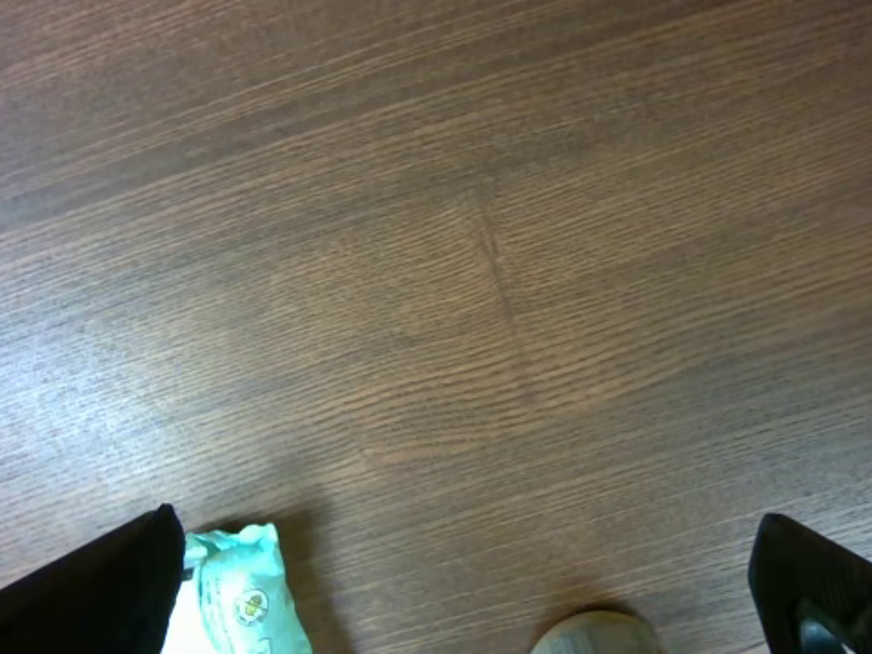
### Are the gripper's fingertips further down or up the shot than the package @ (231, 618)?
up

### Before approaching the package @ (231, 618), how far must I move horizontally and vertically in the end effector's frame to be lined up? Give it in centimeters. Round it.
left 9 cm, down 11 cm

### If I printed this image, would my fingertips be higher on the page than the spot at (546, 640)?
yes

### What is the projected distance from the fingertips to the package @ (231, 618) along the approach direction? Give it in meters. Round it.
0.08 m

